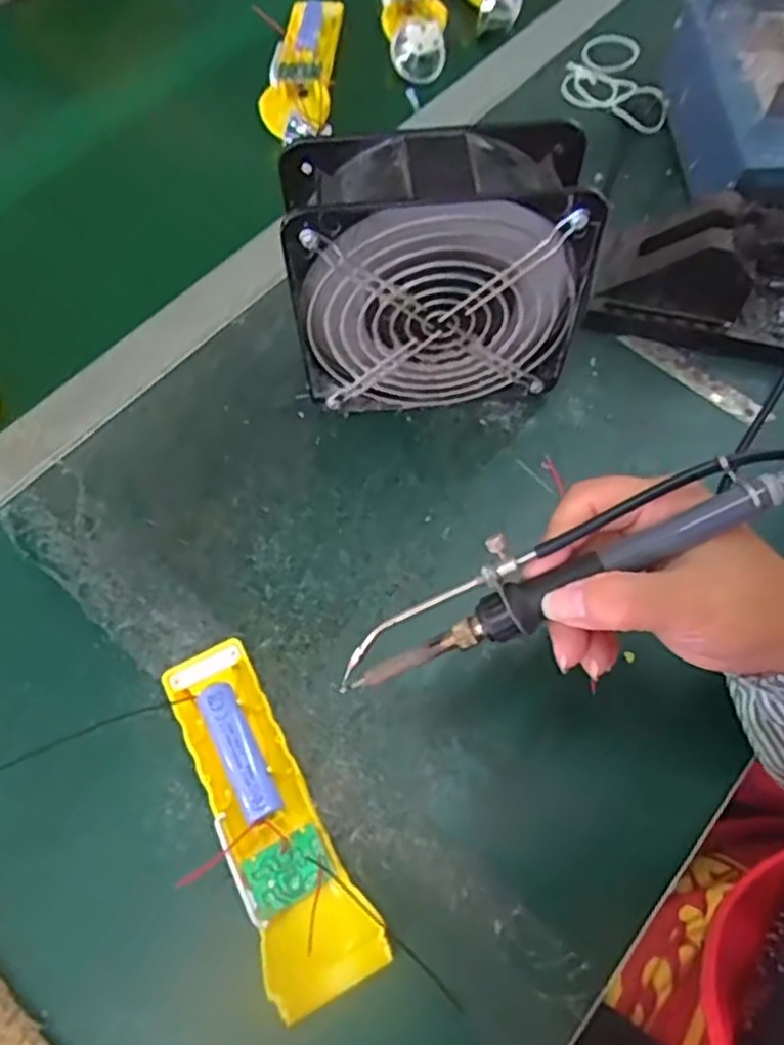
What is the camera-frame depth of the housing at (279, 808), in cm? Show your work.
Edges: (177, 664), (343, 993)
True size parallel to the image plane ≈ 16.9 cm
Size in pixels = √((343 - 177)² + (993 - 664)²) = 369 px
Focal length ≈ 730 px
Distance from the camera = focal length · true size / size in pixels = 730 · 16.9 / 369 = 33.4 cm
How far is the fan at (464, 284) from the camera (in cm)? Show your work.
Edges: (281, 223), (607, 221)
True size parallel to the image plane ≈ 17.6 cm
Size in pixels = √((607 - 281)² + (223 - 221)²) = 326 px
Distance from the camera = focal length · true size / size in pixels = 730 · 17.6 / 326 = 39.4 cm
